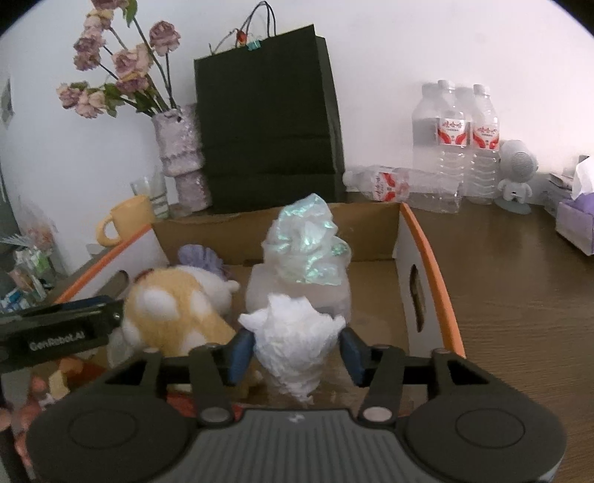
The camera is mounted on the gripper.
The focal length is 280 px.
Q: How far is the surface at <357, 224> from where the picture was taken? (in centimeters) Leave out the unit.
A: 29.3
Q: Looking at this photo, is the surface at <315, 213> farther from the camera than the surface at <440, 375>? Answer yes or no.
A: Yes
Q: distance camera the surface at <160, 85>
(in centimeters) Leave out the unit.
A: 48.9
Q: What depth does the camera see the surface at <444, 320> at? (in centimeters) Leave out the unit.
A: 13.1
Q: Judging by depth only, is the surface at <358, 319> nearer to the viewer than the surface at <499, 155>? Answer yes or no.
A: Yes
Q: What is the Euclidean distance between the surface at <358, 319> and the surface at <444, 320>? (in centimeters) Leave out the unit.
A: 11.6
